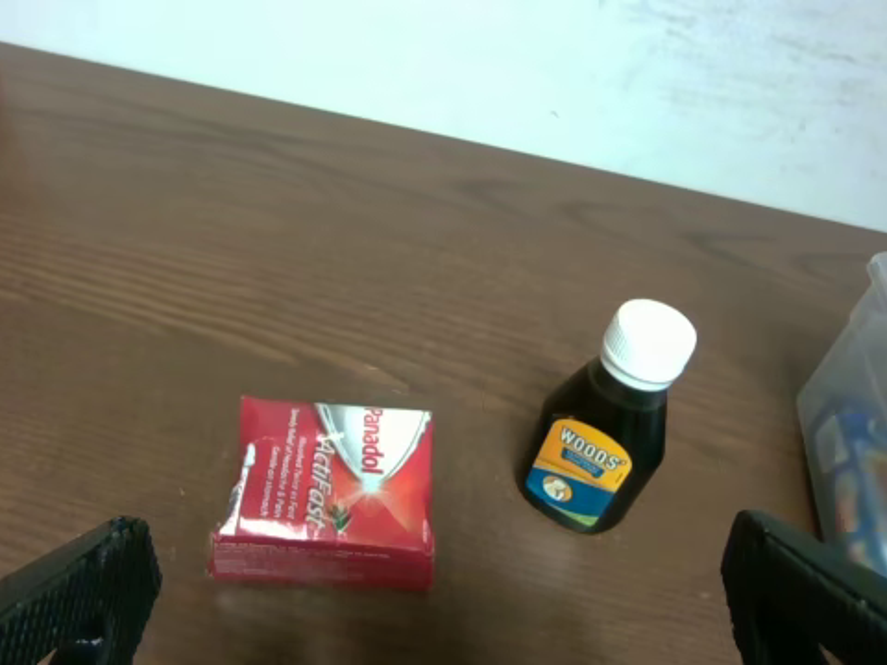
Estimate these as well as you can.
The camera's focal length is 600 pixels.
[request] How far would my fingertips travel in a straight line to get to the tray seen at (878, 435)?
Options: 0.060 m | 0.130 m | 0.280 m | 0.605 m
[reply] 0.280 m
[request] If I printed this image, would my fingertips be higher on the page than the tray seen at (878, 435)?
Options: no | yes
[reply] no
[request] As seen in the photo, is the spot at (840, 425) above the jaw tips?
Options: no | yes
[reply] yes
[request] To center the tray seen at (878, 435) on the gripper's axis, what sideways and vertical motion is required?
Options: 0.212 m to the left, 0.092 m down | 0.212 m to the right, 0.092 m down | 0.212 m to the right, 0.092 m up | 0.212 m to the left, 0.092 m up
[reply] 0.212 m to the right, 0.092 m down
